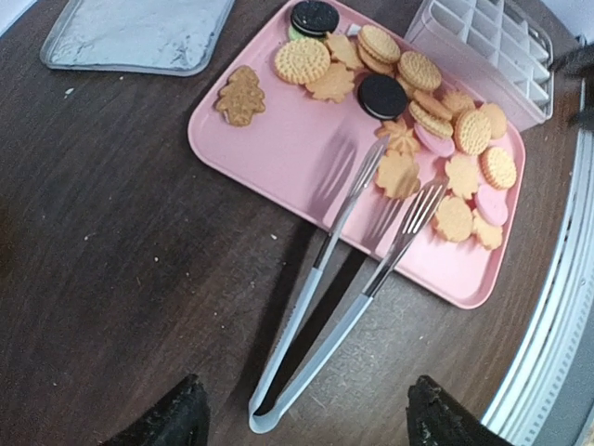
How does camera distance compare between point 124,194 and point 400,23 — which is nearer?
point 124,194

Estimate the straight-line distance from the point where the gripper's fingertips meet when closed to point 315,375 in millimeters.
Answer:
151

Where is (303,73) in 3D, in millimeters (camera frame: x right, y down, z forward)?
(-2, -131, 236)

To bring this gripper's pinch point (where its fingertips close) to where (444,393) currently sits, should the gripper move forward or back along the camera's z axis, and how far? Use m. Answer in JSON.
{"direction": "back", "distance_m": 0.017}

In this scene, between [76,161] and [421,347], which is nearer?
[76,161]

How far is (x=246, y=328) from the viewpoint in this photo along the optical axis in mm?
225

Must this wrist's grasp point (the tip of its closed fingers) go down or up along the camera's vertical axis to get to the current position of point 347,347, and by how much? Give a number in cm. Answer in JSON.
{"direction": "down", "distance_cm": 4.0}

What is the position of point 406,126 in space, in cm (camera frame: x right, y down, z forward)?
(9.1, -9.5, 26.0)

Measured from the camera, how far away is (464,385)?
25.7 cm

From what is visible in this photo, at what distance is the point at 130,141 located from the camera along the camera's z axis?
22.2 cm

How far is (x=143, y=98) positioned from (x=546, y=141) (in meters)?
0.476

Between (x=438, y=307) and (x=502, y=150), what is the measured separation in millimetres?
181

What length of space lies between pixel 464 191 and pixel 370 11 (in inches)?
8.87

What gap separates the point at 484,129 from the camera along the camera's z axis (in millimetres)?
266

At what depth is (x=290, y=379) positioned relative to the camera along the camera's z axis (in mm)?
226

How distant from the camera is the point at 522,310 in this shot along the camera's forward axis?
0.282 m

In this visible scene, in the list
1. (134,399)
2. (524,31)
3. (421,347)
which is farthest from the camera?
(524,31)

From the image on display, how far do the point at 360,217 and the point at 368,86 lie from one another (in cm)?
11.9

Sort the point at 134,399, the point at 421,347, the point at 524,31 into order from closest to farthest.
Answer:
the point at 134,399 < the point at 421,347 < the point at 524,31

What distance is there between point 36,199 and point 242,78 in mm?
206

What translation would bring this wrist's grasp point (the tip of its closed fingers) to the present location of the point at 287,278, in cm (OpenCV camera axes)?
(-1.5, -1.8, 14.3)

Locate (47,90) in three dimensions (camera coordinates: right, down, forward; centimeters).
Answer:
(-24.7, -13.6, 20.8)

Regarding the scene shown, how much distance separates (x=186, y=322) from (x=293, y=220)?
114mm

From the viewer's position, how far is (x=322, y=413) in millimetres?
228

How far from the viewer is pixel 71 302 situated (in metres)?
0.198

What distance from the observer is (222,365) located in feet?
0.714
